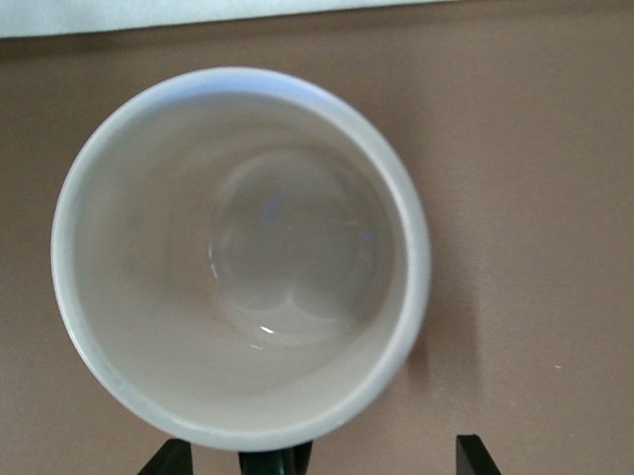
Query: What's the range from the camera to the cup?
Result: The cup is at a depth of 20 cm.
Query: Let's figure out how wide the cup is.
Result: Measured across, the cup comes to 10 cm.
